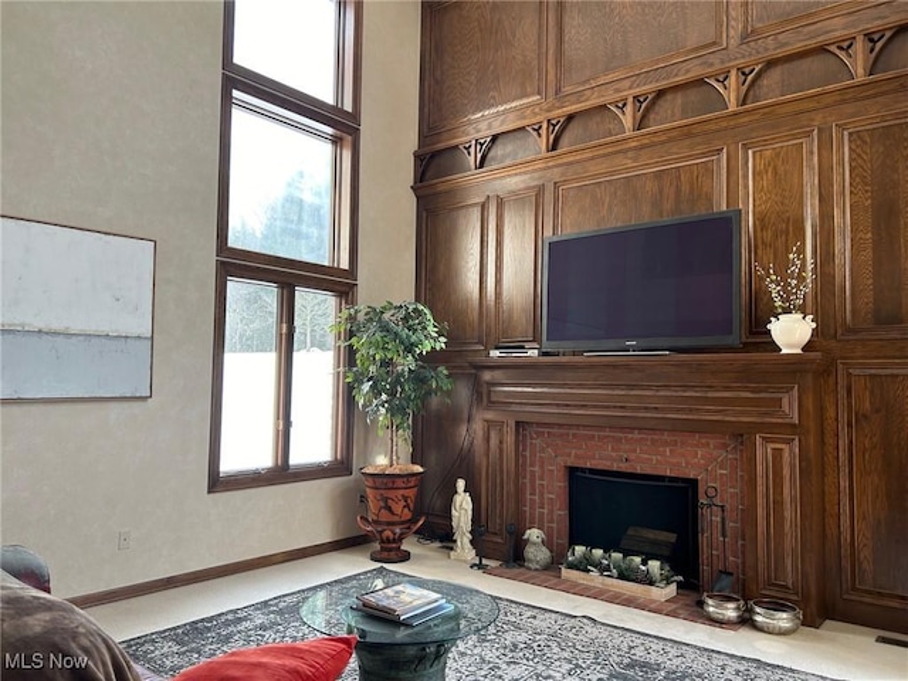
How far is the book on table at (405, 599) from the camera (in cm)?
229.3
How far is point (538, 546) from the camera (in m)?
4.453
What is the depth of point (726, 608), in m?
3.469
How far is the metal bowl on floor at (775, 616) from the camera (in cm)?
335.5
